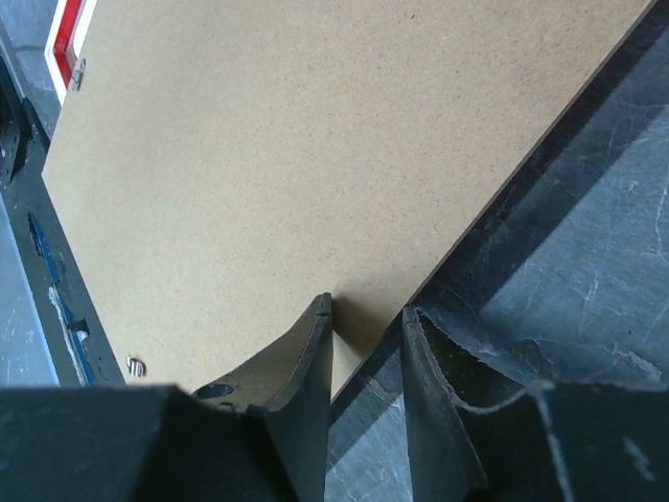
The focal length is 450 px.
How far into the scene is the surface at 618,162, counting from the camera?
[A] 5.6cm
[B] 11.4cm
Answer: B
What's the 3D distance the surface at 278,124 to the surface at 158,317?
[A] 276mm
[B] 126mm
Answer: B
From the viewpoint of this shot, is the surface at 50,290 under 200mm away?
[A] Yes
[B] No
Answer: B
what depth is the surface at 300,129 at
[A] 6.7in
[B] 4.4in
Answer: A
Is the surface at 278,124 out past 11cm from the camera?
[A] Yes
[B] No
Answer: A
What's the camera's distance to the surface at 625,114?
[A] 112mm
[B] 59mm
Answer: A
